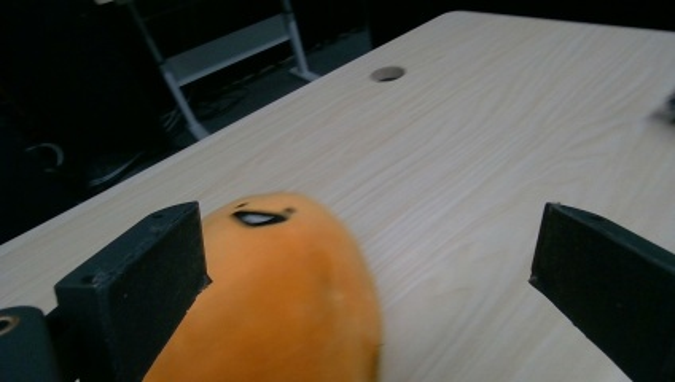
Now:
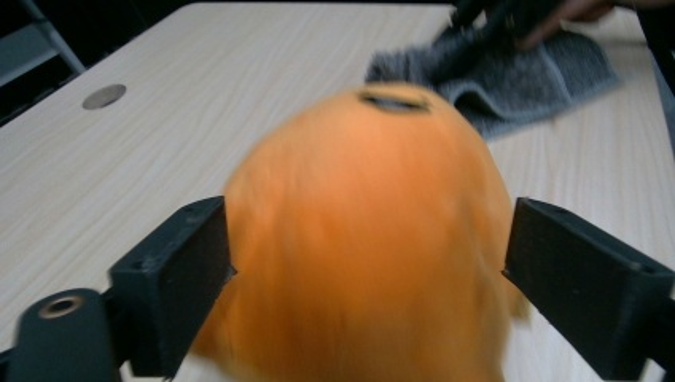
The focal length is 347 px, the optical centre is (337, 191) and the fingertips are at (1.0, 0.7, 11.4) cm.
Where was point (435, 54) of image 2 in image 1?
out of view
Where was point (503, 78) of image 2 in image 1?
out of view
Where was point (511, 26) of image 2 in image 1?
out of view
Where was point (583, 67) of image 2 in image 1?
out of view
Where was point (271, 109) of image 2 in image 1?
[550, 110]
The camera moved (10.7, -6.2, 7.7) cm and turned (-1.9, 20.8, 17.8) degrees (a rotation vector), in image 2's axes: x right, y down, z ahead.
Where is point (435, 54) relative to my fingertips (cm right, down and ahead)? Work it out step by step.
Same point in image 1: out of view, so can't triangulate
Depth ≈ 26.3 cm
Right of the camera = (x − centre x) × depth / focal length = (435 − 337) × 26.3 / 347 = 7.4 cm
Down from the camera = (y − centre y) × depth / focal length = (54 − 191) × 26.3 / 347 = -10.4 cm
Offset = (right, down, depth) − fingertips = (7.4, -10.4, 26.3) − (1.0, 0.7, 11.4) = (6.4, -11.1, 14.9) cm
Between the fingers? no
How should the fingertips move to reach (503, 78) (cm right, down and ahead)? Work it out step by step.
Same point in image 1: out of view, so can't triangulate
Depth ≈ 26.2 cm
Right of the camera ≈ 12.7 cm
Down from the camera ≈ -8.6 cm
Offset = (right, down, depth) − fingertips = (12.7, -8.6, 26.2) − (1.0, 0.7, 11.4) = (11.7, -9.3, 14.8) cm
Between the fingers? no
